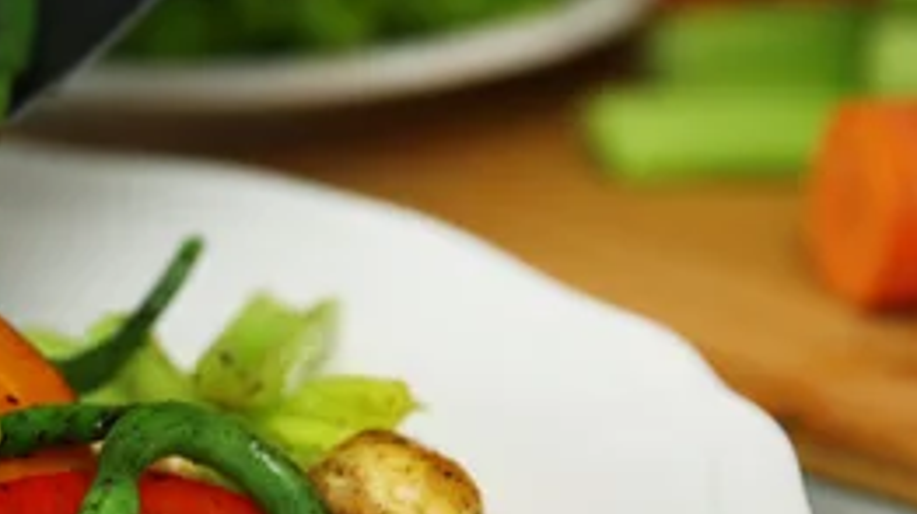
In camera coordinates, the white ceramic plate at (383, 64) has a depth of 67.4cm.
